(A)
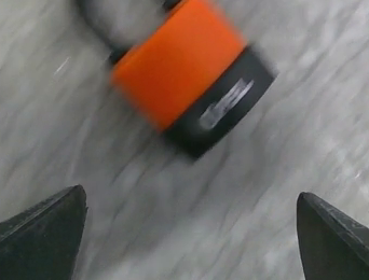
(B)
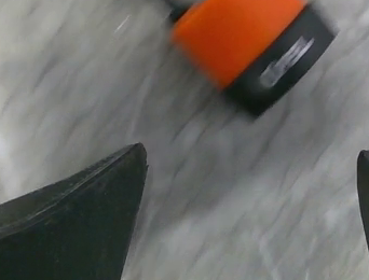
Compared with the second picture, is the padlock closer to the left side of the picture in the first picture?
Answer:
Yes.
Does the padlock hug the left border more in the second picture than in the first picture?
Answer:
No.
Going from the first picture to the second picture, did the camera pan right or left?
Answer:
Left.
